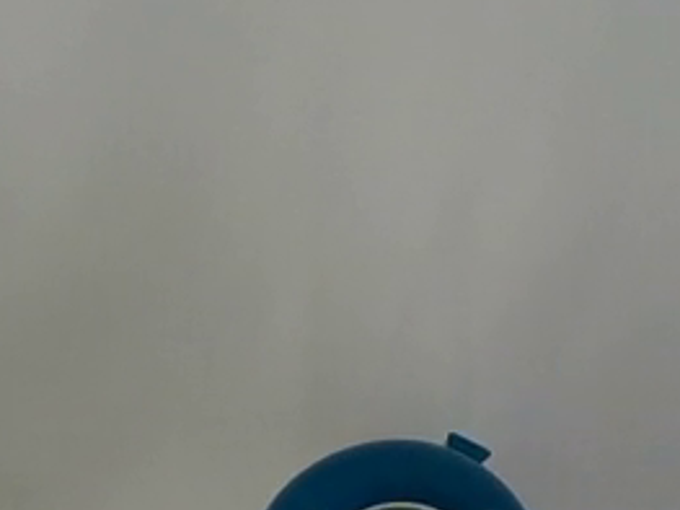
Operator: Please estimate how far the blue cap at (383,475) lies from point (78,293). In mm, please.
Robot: 220
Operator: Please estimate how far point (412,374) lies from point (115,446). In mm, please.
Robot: 105
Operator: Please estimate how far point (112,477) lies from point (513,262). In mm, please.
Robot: 158
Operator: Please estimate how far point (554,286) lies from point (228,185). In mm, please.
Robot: 122
